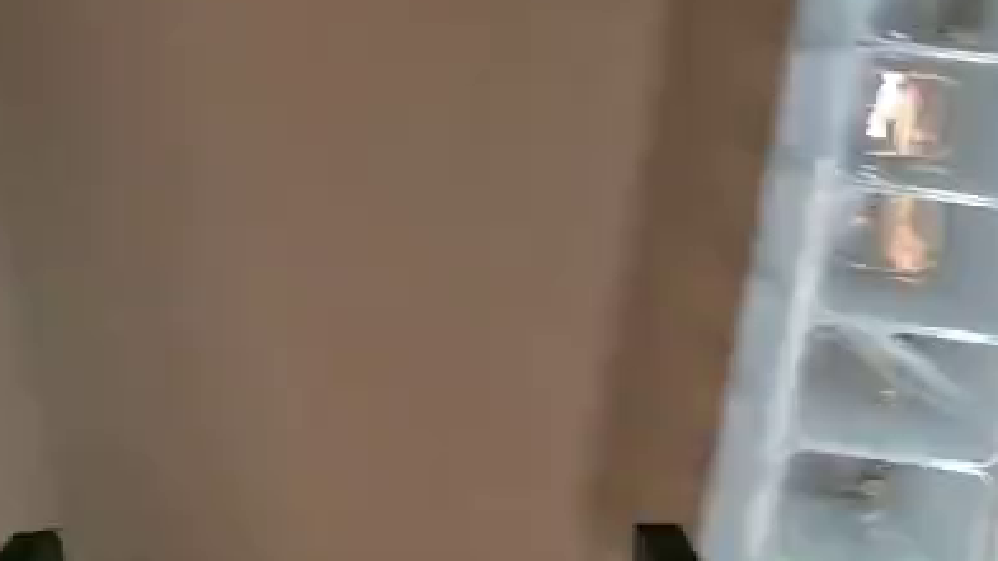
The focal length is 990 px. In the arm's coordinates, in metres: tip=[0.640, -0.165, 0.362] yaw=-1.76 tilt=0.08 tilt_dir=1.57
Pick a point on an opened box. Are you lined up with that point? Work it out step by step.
Opened box: at (940, 265)
Where the gripper would land: (449, 206)
Error right in the image ≈ 0.227 m
Error up in the image ≈ -0.021 m
Image right, in the arm's axes = (cos(yaw), sin(yaw)) = (cos(-1.76), sin(-1.76)) = (-0.188, -0.982)
Image up, in the arm's axes = (-sin(yaw), cos(yaw)) = (0.982, -0.188)
Move = error right × image right + error up × image up = 0.227 × (-0.188, -0.982) + (-0.021) × (0.982, -0.188) = (-0.063, -0.219) m
Target = tip + move = (0.640, -0.165) + (-0.063, -0.219) = (0.577, -0.384) m
Distance to move = √((-0.063)² + (-0.219)²) = 0.228 m
Lined up (within 0.02 m)? 0.228 ≥ 0.02, so no
